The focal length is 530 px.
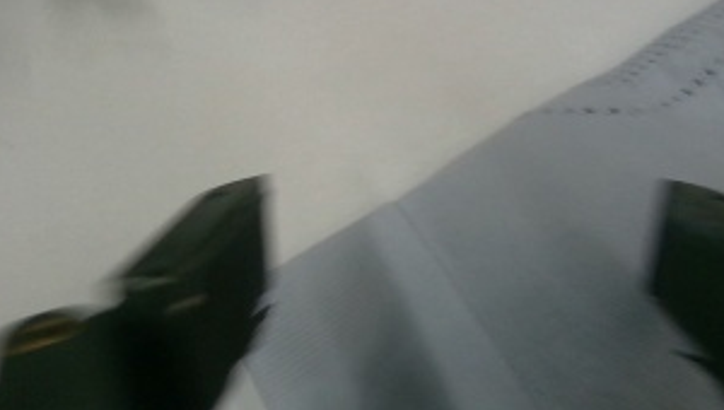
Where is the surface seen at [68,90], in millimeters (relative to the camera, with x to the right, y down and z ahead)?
(-129, -51, 240)

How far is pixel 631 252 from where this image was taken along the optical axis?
14.2cm

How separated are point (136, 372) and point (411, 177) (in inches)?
5.20

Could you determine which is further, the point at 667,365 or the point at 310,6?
the point at 310,6

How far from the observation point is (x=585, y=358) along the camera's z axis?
13.6 centimetres

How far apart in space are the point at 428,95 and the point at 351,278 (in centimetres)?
8.5

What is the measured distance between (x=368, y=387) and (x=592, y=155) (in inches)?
3.80

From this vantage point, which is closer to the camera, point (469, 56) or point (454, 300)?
point (454, 300)

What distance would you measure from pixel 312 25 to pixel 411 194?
0.365 feet

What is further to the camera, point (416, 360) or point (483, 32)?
point (483, 32)

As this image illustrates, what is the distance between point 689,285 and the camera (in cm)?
8.0

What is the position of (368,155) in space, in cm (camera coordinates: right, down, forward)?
(0.3, -1.9, 19.6)

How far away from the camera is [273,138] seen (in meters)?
0.207

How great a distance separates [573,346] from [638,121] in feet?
0.248

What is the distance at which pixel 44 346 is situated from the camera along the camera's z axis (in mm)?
64

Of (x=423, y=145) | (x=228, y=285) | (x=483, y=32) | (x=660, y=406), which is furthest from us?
(x=483, y=32)

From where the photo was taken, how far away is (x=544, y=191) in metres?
0.156

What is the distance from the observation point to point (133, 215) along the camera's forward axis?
200 millimetres

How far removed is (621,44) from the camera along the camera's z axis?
202 mm

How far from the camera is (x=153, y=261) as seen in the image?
0.072 metres

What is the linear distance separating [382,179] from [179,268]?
0.411 ft

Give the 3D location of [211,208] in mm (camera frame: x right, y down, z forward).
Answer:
(-24, 0, 87)

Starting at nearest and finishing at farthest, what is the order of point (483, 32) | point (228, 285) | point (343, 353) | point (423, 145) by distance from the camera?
1. point (228, 285)
2. point (343, 353)
3. point (423, 145)
4. point (483, 32)
